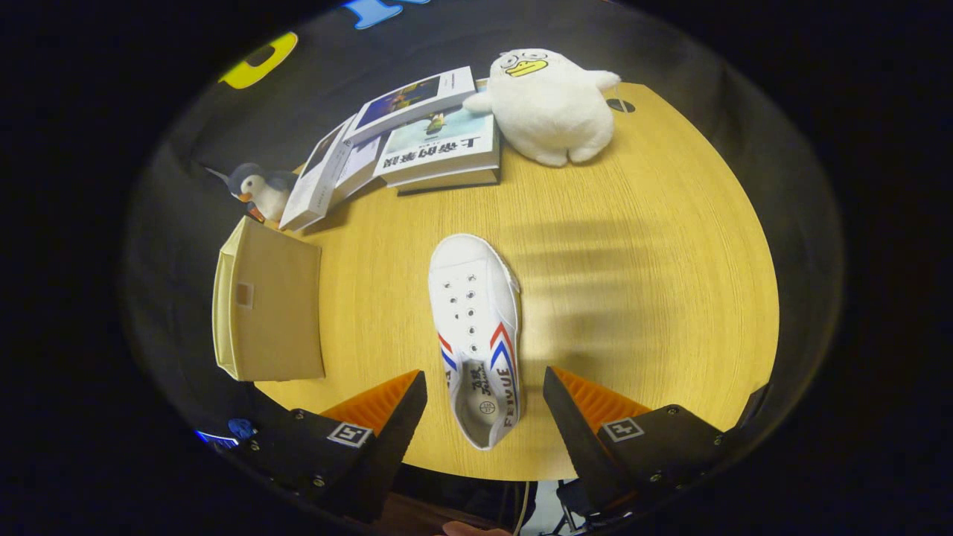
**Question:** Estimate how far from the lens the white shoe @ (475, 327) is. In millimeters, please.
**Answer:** Approximately 217mm.

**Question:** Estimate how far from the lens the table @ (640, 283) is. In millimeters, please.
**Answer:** Approximately 230mm.

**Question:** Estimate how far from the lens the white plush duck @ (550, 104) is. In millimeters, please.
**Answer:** Approximately 188mm.

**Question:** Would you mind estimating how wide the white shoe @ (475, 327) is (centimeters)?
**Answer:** Looks like 7.8cm.

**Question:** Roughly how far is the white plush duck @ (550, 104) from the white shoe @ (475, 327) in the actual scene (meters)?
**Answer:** My estimate is 0.275m.

